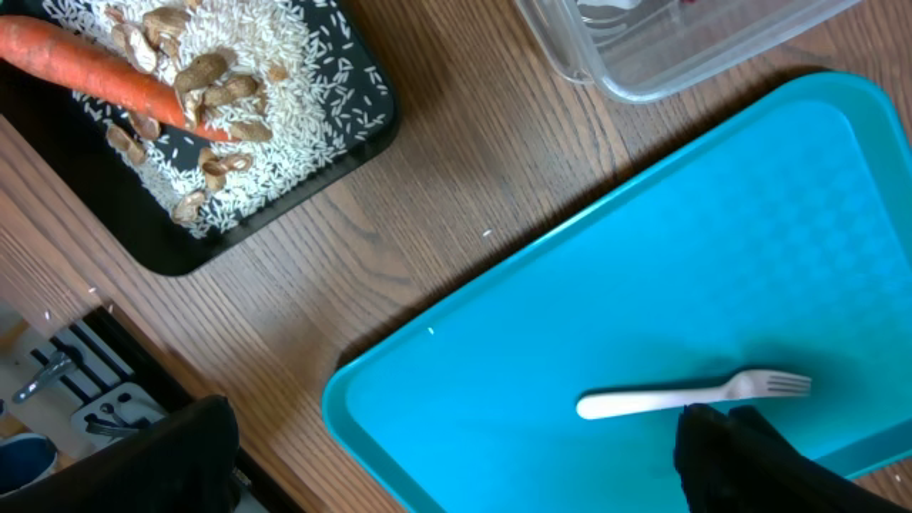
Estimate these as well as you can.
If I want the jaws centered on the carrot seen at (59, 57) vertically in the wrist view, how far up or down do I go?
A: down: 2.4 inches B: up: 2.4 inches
B: up: 2.4 inches

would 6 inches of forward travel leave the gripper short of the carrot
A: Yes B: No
A: Yes

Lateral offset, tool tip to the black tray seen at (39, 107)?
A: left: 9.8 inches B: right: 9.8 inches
A: left: 9.8 inches

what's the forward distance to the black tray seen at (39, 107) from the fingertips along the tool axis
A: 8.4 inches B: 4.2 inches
A: 8.4 inches

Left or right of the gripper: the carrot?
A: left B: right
A: left

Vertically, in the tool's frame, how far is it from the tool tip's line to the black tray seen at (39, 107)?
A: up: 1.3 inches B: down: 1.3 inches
A: up: 1.3 inches

